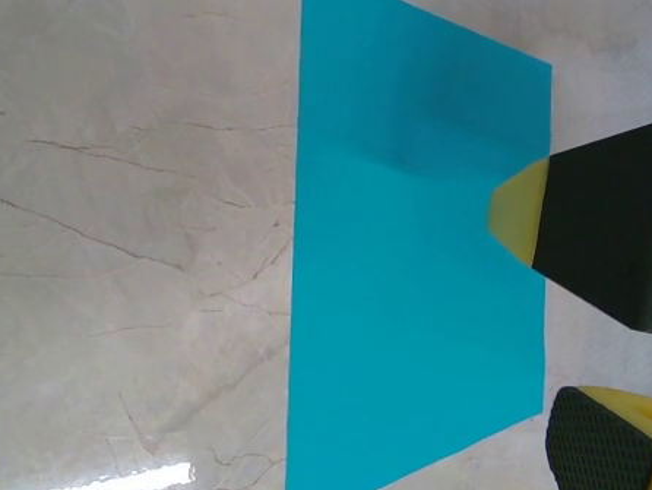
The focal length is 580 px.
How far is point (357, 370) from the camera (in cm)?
21.8
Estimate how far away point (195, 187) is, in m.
0.169
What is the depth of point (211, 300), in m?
0.174
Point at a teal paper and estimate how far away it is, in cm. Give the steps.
Location: (420, 344)
Edges: (413, 471), (429, 14)
Apparent size = sqrt((429 - 413)^2 + (471 - 14)^2) = 457 px
Real size ≈ 19.5 cm
Distance from the camera = focal length * real size / apparent size = 580 * 19.5 / 457 = 24.7 cm
